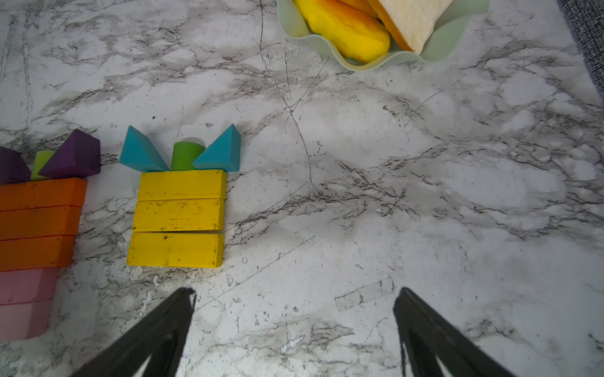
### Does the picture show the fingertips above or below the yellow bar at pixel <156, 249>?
below

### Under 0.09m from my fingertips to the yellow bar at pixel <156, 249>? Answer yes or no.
no

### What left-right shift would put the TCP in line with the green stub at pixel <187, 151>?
left: 0.121m

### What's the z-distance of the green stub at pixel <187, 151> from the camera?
about 0.235m

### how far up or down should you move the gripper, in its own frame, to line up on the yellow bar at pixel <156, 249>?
down: 0.060m

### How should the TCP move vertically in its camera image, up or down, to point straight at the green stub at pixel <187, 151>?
up

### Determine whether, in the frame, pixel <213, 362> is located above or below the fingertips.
below

